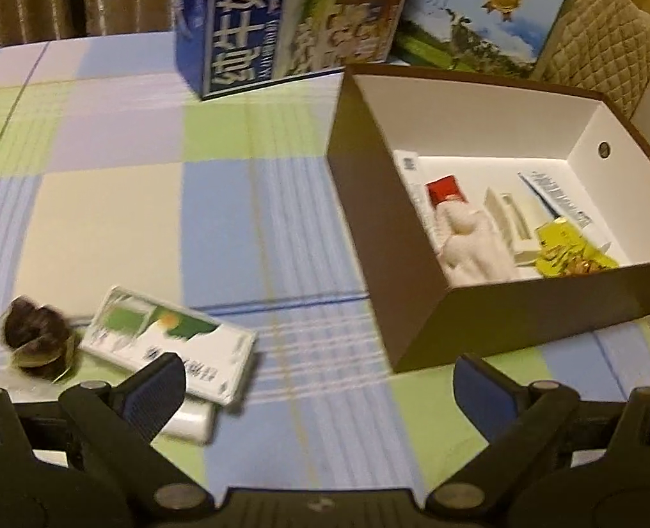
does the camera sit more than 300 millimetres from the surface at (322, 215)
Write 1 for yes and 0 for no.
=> 1
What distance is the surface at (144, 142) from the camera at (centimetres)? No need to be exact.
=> Approx. 46 centimetres
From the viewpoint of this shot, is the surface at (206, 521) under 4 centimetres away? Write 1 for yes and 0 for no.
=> 0
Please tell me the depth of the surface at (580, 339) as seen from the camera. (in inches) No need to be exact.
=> Approx. 16 inches
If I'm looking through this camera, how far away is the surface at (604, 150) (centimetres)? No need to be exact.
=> Approx. 51 centimetres
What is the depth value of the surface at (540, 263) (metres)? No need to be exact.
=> Approx. 0.45 metres
